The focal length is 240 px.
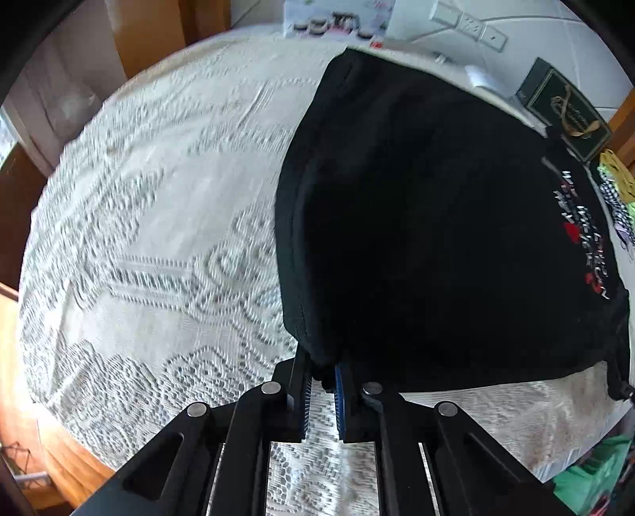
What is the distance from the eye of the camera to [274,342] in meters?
0.151

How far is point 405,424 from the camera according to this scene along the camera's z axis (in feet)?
0.199

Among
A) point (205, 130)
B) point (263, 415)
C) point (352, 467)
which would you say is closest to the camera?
point (263, 415)

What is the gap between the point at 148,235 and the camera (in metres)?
0.172

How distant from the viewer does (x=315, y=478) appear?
0.120 metres

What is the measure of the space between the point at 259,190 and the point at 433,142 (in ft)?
0.550

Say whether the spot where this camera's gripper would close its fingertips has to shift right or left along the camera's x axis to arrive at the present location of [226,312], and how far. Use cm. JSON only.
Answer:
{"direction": "left", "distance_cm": 6.4}

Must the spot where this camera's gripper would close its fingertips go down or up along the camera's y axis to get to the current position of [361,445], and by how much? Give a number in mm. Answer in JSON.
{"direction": "down", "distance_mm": 74}

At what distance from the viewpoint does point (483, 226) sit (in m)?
0.175

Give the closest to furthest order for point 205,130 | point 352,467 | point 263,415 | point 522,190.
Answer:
1. point 263,415
2. point 352,467
3. point 522,190
4. point 205,130

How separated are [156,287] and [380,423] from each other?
0.577ft

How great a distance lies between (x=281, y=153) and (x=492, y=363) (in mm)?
261

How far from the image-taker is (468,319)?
158 mm

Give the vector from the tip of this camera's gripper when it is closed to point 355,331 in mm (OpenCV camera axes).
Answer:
(22, 0, 22)

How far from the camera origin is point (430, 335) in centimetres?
15.5

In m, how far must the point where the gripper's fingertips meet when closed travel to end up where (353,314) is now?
0.033

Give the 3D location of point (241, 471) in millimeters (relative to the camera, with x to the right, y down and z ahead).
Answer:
(-20, 48, 43)

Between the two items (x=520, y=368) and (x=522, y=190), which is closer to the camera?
(x=520, y=368)

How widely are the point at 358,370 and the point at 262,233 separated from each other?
12.5 cm

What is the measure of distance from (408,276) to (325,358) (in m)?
0.089

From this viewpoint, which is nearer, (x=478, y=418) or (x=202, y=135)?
(x=478, y=418)

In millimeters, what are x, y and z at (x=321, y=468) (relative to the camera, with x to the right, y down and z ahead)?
(0, 125, 123)

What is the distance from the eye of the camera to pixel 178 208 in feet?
0.600

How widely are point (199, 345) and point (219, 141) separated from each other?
0.202 metres

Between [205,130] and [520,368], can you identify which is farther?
[205,130]

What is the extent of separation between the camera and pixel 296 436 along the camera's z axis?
68 mm

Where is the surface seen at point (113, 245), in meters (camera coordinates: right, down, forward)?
(-0.195, -0.029, 0.166)
